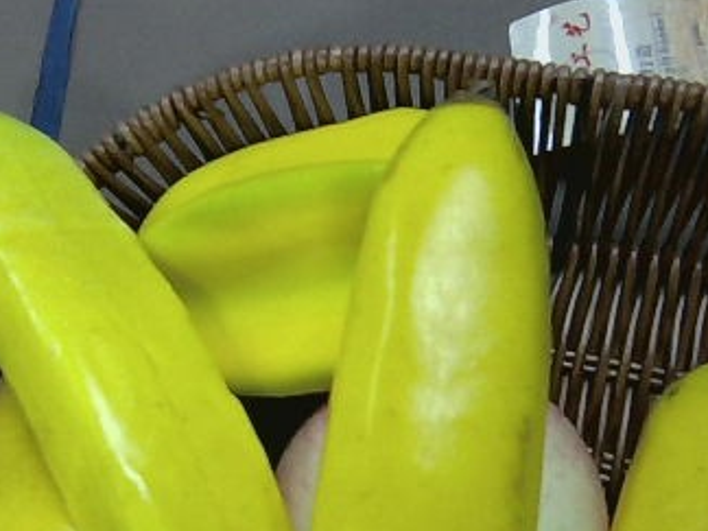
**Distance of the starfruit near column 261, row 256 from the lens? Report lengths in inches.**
8.8 in

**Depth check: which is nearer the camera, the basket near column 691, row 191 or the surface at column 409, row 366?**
the surface at column 409, row 366

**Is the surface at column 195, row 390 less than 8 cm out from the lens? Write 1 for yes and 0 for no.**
0

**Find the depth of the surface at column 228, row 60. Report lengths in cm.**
30.5 cm

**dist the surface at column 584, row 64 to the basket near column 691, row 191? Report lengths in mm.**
49 mm

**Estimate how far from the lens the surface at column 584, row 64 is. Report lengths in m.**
0.279 m

